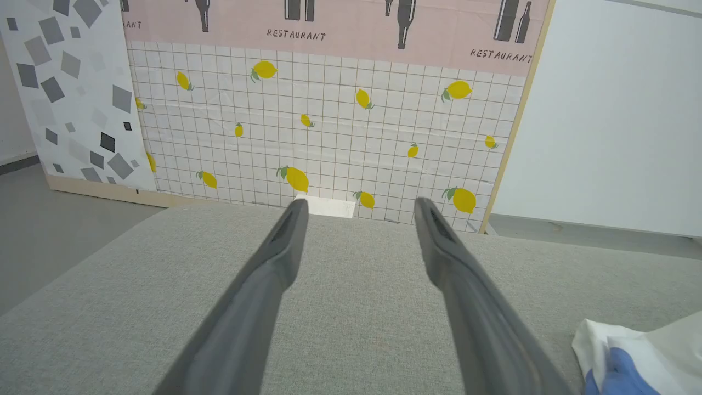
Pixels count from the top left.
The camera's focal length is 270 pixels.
The camera depth at the spot at pixel (391, 89) is 0.83 m.
Checking the spot at pixel (316, 337) against the spot at pixel (380, 41), the farther from the camera turns out to be the spot at pixel (380, 41).
Measured from the camera, the closer of the spot at pixel (245, 244) and the spot at pixel (160, 283) is the spot at pixel (160, 283).
The camera is separated from the spot at pixel (564, 178) by 1.05 m.
In camera coordinates, the spot at pixel (143, 314) has a depth of 0.26 m.
The spot at pixel (143, 314) lies at a distance from the spot at pixel (380, 41) of about 0.81 m.
